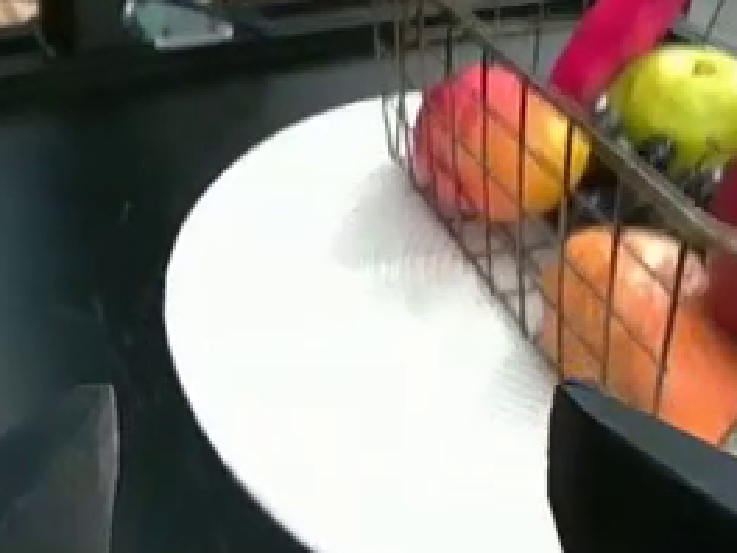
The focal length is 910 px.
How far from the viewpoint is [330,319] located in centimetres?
37.3

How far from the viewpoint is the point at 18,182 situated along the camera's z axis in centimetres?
43.6

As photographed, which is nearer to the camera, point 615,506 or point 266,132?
point 615,506

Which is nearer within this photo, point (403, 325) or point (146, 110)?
point (403, 325)

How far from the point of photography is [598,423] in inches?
3.71

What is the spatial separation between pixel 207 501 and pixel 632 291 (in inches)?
6.16

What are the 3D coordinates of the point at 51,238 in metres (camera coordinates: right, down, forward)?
(-0.146, -0.017, 0.403)

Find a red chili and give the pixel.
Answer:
(626, 6)

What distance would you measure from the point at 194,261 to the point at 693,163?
22.2 centimetres

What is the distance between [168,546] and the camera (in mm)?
283

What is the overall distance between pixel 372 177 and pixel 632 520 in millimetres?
381

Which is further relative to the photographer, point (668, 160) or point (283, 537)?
point (668, 160)

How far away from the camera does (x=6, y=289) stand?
37.3cm

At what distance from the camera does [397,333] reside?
0.368 meters

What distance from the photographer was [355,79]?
55.0 cm

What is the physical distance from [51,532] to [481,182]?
0.323 metres

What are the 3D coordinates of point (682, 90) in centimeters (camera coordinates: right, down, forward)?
(13.9, -8.3, 42.4)

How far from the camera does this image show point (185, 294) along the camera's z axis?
376 mm
